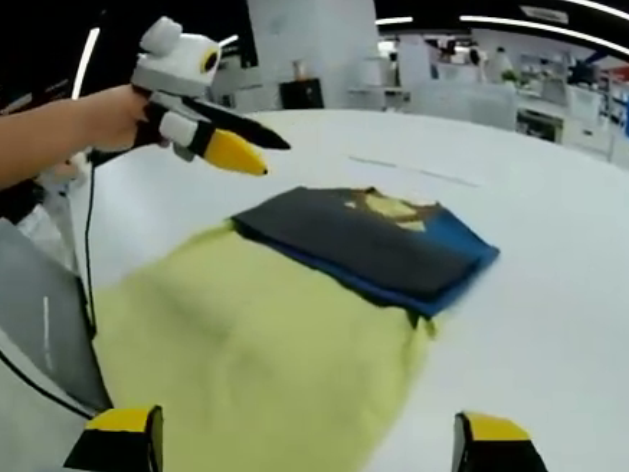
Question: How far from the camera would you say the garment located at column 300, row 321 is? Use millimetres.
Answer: 260mm or so.

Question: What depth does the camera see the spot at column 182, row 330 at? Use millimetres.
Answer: I'd say 267mm.

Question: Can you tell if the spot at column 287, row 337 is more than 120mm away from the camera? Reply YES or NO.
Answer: YES

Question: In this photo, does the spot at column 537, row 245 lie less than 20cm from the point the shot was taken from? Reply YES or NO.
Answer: NO

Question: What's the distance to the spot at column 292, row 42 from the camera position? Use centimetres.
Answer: Depth: 282.1cm.

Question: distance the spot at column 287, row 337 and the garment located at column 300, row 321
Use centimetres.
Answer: Around 2.0cm, point to point.

